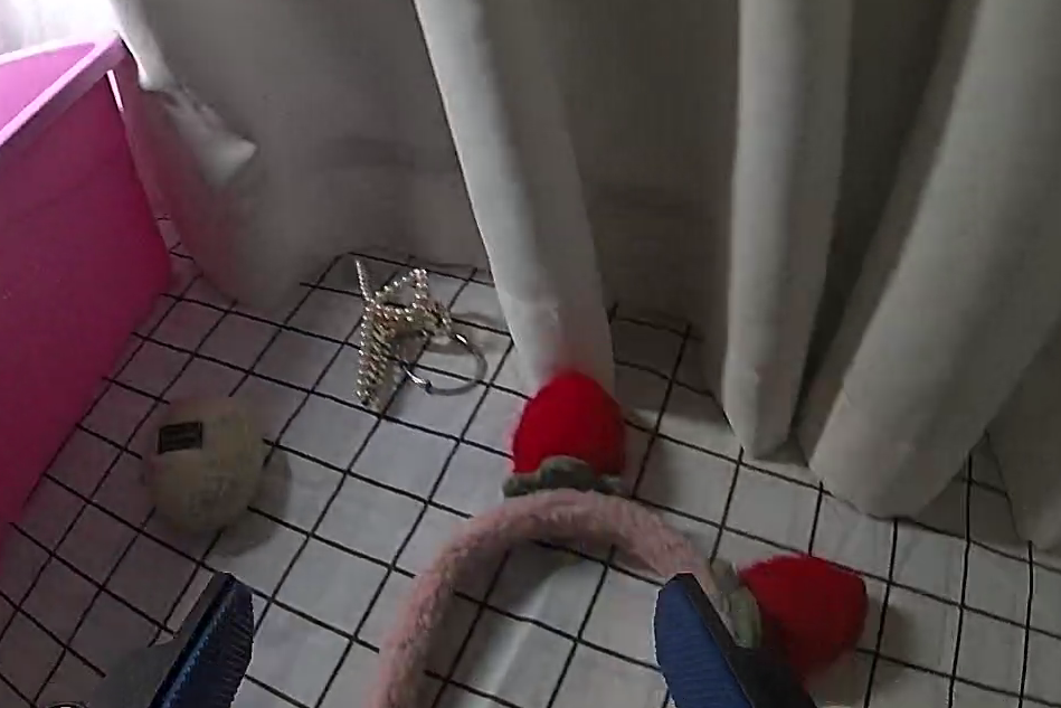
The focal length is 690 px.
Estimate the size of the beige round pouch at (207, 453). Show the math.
Real size ≈ 7.3 cm
Opposite edges: (207, 396), (207, 537)
Size in pixels = 537 - 396 = 141 px
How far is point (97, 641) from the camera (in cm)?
31.3
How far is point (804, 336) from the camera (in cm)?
26.7
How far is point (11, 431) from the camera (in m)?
0.338
